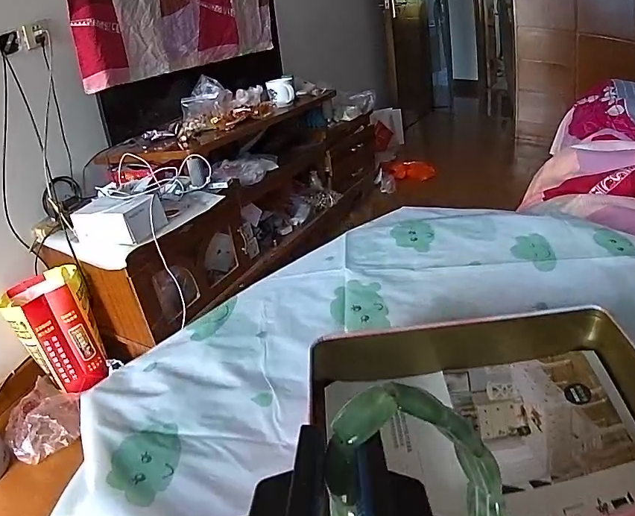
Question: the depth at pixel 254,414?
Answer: around 27.4 cm

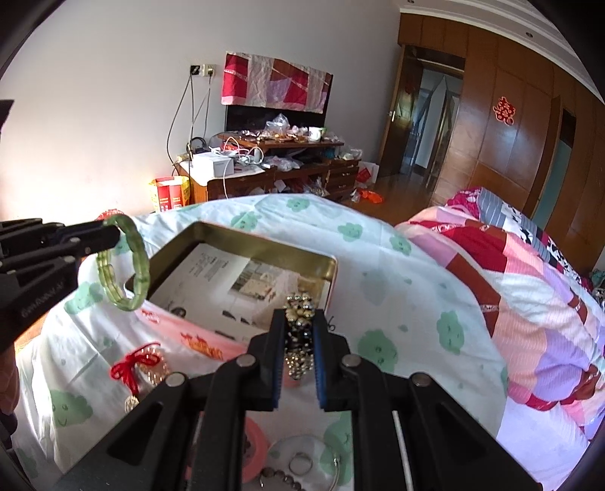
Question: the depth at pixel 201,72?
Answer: around 99.6 cm

